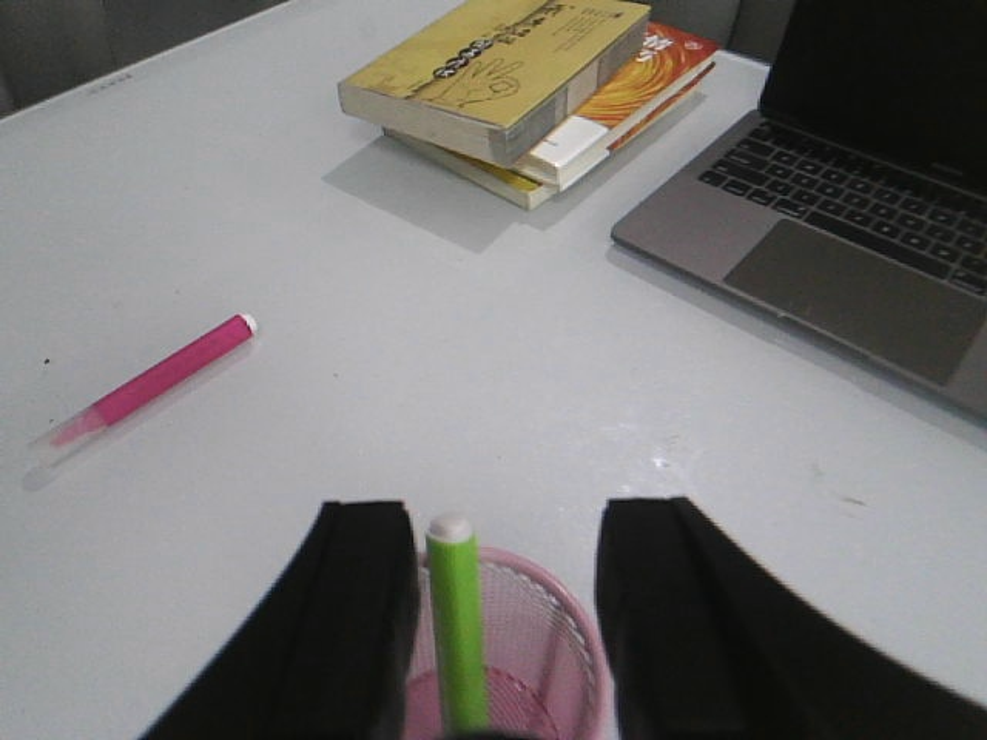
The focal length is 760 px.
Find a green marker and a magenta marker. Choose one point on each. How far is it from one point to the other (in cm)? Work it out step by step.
Green marker: pixel (454, 554), depth ≈ 23.1 cm
Magenta marker: pixel (179, 366), depth ≈ 42.4 cm
Offset in the image plane ≈ 17.0 cm
Depth offset = 42.4 − 23.1 = 19.3 cm
Total distance = √(offset in the image plane² + depth offset²) = √(17.0² + 19.3²) = 25.7 cm
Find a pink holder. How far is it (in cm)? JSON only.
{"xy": [543, 648], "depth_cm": 26.2}
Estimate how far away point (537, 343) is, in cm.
45.3
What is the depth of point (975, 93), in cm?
51.7
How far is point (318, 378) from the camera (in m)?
0.433
